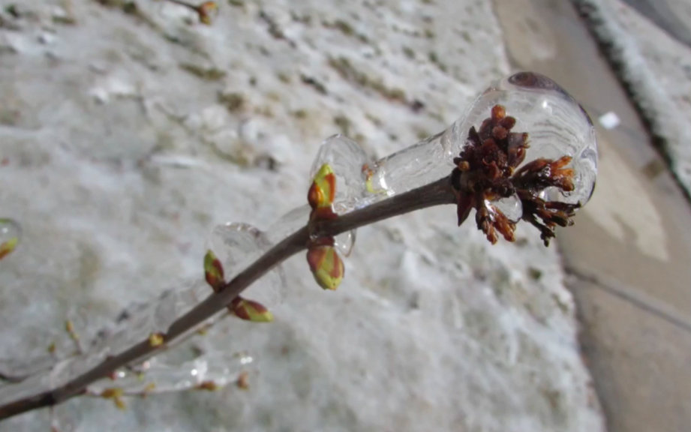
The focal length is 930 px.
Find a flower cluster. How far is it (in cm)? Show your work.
Location: (508, 181)
Opposite edges: (467, 139), (565, 226)
Apparent span = √((565 − 467)² + (226 − 139)²) = 131 px
Real span ≈ 2.1 cm
Depth = focal length × real span ÷ apparent span = 930 × 2.1 ÷ 131 = 14.9 cm
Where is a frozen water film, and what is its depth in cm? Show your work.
Location: (530, 115)
Opposite edges: (365, 171), (590, 121)
Apparent span = √((590 − 365)² + (171 − 121)²) = 230 px
Real span ≈ 4.1 cm
Depth = focal length × real span ÷ apparent span = 930 × 4.1 ÷ 230 = 16.6 cm
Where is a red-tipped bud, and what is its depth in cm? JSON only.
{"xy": [213, 271], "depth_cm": 19.8}
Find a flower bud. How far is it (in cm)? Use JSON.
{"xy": [325, 266], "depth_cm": 17.4}
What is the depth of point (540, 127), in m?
0.162
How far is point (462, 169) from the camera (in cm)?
14.8
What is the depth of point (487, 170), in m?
0.147
